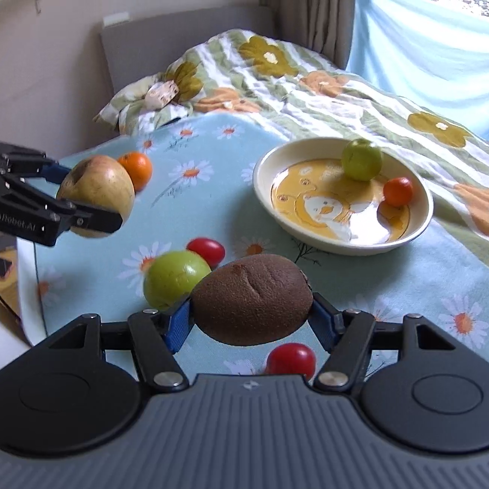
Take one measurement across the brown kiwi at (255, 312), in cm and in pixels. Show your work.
Physical size ≈ 4.0 cm
Endpoints: (234, 261), (268, 342)
Apparent size = √((268 − 234)² + (342 − 261)²) = 88 px
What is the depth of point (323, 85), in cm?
115.2
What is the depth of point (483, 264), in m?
0.23
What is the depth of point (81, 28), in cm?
88.3
